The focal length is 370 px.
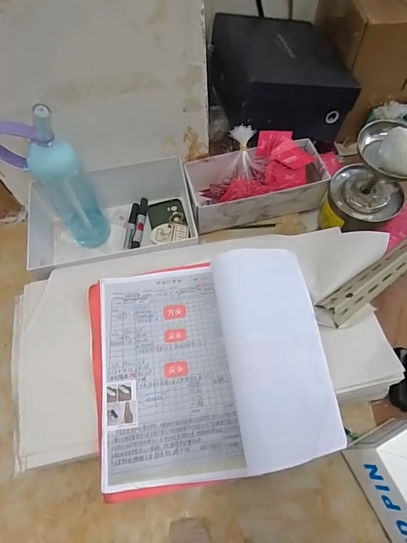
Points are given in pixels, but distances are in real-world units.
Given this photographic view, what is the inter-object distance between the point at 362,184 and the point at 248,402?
0.491 meters

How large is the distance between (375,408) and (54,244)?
0.702 metres

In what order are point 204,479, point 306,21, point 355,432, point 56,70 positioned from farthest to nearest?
point 306,21 → point 355,432 → point 56,70 → point 204,479

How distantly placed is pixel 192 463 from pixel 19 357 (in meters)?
0.302

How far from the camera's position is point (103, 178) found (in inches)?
31.26

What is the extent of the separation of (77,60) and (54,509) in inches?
26.74

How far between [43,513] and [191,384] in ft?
1.033

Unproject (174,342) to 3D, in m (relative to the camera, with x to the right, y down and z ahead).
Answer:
(-0.045, 0.108, 0.556)

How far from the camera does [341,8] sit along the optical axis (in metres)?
0.788

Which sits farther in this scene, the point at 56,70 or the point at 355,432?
the point at 355,432

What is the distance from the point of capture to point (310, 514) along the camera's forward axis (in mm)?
558

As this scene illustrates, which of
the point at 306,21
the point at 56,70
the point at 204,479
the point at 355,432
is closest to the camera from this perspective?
the point at 204,479

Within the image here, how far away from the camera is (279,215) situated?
79.6 cm

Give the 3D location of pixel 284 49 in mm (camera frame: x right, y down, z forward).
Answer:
(172, -468, 775)

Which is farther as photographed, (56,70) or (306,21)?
(306,21)

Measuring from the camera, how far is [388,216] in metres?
0.703

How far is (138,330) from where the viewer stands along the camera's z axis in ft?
1.852

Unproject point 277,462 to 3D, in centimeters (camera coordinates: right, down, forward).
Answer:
(9.3, 24.0, 46.0)

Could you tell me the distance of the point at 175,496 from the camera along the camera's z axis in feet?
1.876

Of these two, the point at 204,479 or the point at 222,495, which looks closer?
the point at 204,479

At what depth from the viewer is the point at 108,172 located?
79.3 centimetres

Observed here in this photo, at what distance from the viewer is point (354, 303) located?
1.874 ft

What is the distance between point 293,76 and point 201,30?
0.232 meters
